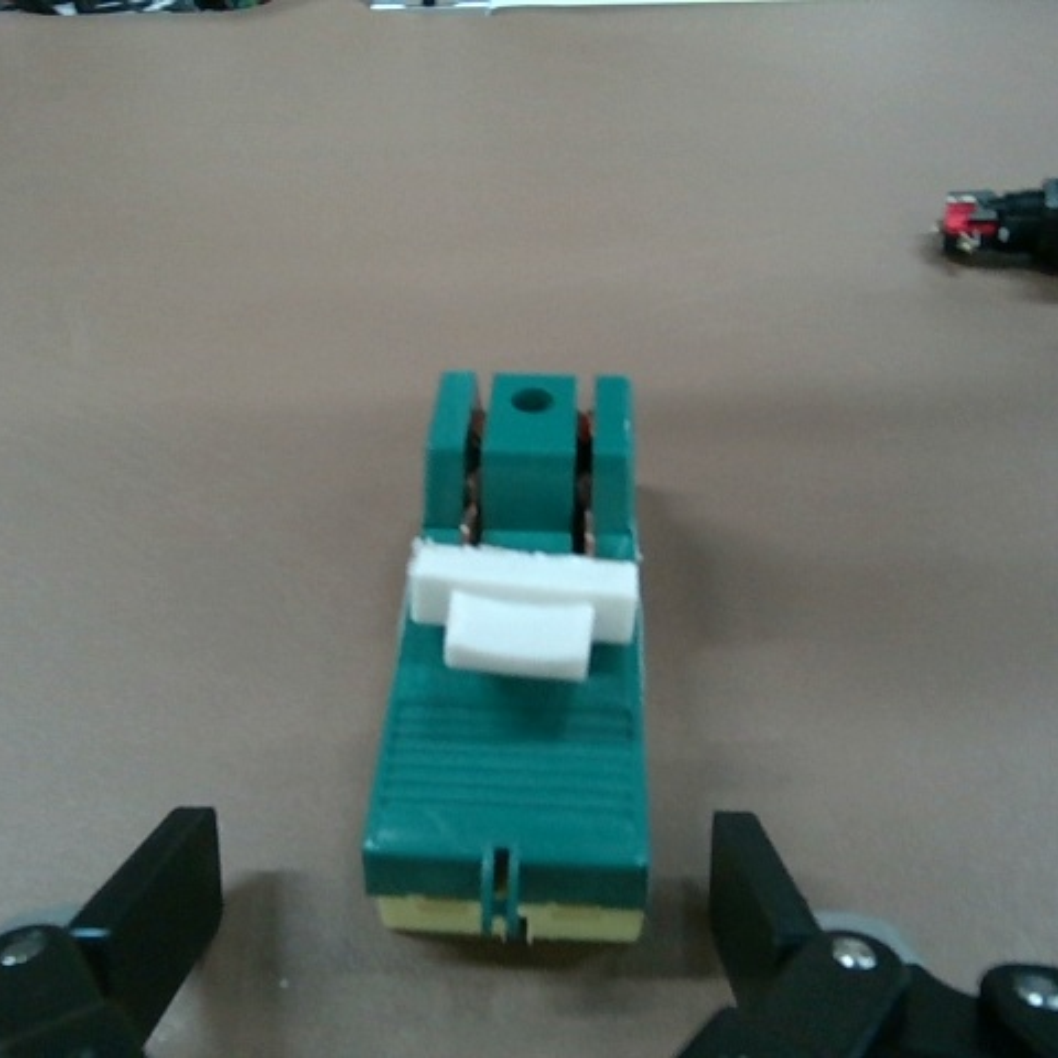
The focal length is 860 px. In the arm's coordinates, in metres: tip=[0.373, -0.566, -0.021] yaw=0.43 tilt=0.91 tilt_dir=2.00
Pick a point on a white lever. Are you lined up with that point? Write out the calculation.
White lever: at (525, 613)
Spot straight below the gripper: (464, 861)
Gap right in the picture ≈ 0.012 m
Gap up in the picture ≈ 0.015 m
Picture right, in the arm's axes = (cos(yaw), sin(yaw)) = (cos(0.43), sin(0.43)) = (0.909, 0.417)
Picture up, in the arm's axes = (-sin(yaw), cos(yaw)) = (-0.417, 0.909)
Move = gap right × picture right + gap up × picture up = 0.012 × (0.909, 0.417) + 0.015 × (-0.417, 0.909) = (0.005, 0.019) m
New position = tip + move = (0.373, -0.566) + (0.005, 0.019) = (0.378, -0.547) m
Length of the move = √(0.005² + 0.019²) = 0.01965 m
Lined up (within 0.02 m)? 0.01965 < 0.02, so yes
